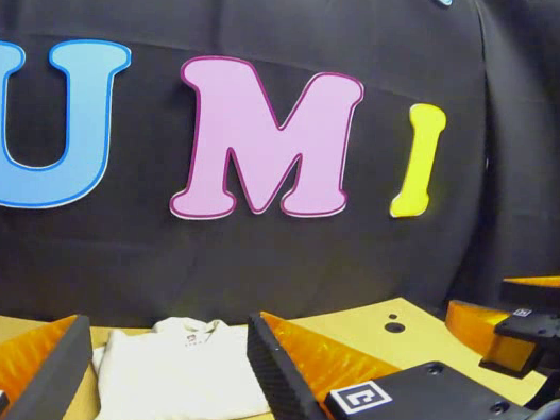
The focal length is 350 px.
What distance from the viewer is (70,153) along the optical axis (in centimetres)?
45.6

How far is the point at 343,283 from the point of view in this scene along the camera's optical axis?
0.81 meters

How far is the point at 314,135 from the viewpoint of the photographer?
2.037 feet

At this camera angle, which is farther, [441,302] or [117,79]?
[441,302]

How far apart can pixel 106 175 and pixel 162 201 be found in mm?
109

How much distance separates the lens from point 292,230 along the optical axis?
688mm

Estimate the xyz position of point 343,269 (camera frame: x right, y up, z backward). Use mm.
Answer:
(157, -159, -791)

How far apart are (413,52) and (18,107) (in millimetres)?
814

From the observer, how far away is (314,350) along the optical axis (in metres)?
0.12

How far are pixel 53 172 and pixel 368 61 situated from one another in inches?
25.10

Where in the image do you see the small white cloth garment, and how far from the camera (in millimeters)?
(182, 375), 524 millimeters

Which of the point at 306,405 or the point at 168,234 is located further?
the point at 168,234

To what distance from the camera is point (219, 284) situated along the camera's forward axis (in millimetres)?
680

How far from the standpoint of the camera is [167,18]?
0.45 metres

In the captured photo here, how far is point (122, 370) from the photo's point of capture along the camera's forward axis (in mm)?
484

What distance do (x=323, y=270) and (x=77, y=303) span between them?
1.760ft

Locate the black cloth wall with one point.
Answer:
(87, 272)

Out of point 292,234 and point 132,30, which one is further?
point 292,234

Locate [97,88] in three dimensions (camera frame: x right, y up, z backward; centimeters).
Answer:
(-27.6, 21.3, -43.7)
